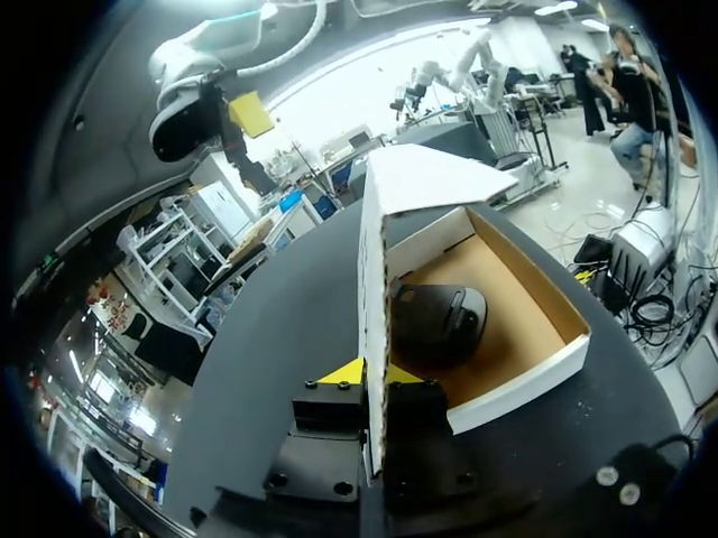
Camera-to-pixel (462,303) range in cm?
19.7

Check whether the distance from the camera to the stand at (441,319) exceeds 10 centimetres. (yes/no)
yes

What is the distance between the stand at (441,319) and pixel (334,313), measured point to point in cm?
16.8

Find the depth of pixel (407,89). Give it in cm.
104.5

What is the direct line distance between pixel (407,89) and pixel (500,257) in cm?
136.3

